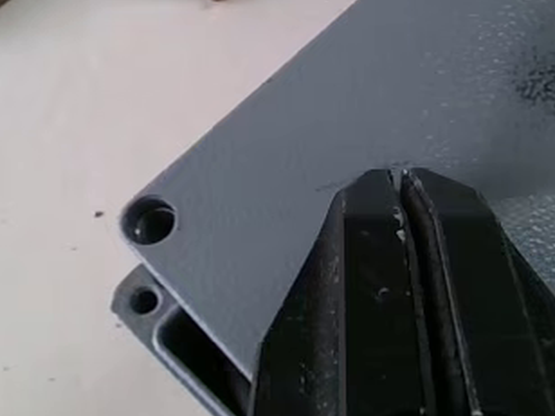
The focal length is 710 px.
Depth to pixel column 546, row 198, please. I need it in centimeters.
10.3 centimeters.

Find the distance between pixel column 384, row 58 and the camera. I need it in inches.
4.4 inches.

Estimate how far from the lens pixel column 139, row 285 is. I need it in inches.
4.3 inches.

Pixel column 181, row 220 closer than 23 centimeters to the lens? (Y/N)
Y.

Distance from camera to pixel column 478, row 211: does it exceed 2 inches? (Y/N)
Y.

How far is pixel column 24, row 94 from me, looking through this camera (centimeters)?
18.6 centimeters.

